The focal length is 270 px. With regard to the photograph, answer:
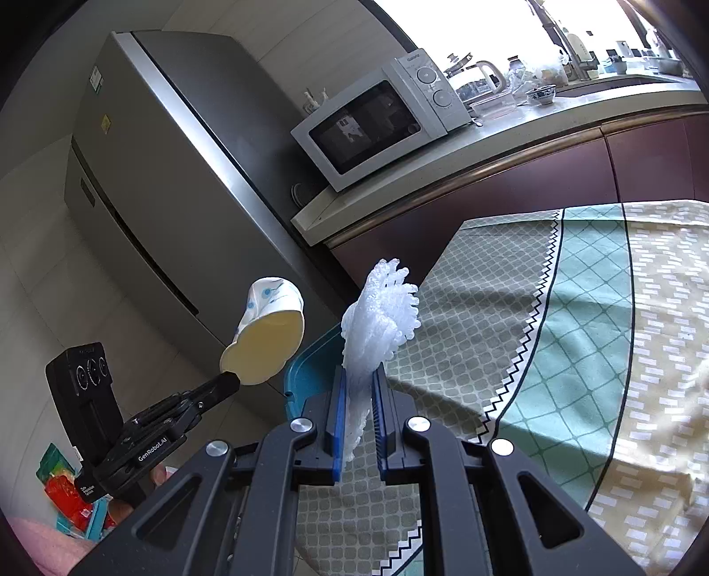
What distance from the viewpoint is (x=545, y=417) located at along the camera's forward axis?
0.431 feet

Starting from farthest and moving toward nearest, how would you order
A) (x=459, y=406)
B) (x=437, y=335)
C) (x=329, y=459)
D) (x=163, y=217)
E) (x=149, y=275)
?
(x=149, y=275) → (x=163, y=217) → (x=437, y=335) → (x=459, y=406) → (x=329, y=459)

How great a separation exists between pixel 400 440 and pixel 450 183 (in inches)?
20.27

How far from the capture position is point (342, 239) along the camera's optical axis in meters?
0.619

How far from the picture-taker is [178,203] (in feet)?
1.765

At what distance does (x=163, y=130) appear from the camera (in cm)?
40.8

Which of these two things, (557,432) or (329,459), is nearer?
(329,459)

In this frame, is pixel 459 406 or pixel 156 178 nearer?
pixel 459 406

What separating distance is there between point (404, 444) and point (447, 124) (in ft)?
2.349

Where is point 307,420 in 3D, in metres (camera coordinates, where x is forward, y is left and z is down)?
(0.078, 0.015, 0.035)

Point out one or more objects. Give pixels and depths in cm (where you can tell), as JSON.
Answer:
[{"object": "steel fridge", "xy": [169, 185], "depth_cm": 50.7}, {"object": "foam net", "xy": [381, 318]}, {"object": "paper cup", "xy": [267, 341], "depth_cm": 18.0}]

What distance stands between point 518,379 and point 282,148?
823 mm

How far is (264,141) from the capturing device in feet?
2.096

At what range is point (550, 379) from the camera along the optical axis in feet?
0.489

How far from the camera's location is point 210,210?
536 millimetres

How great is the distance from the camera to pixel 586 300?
163 mm

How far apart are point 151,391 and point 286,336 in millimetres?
1266

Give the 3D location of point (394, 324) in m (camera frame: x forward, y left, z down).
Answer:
(0.118, -0.017, 0.008)
